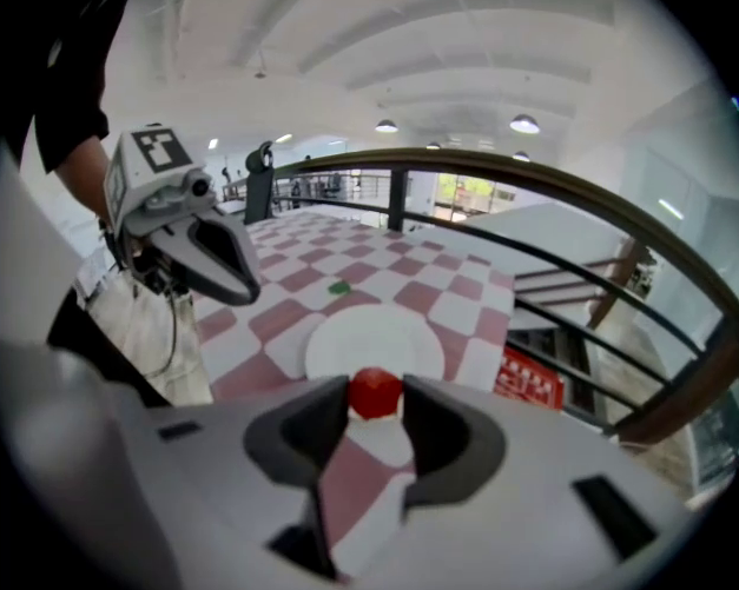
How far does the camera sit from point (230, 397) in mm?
About 146 millimeters from the camera.
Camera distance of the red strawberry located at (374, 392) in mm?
Approximately 97 millimeters.
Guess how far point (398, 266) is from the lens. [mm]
The camera is 383 millimeters from point (398, 266).
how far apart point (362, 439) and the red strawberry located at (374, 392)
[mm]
Approximately 77 millimeters.
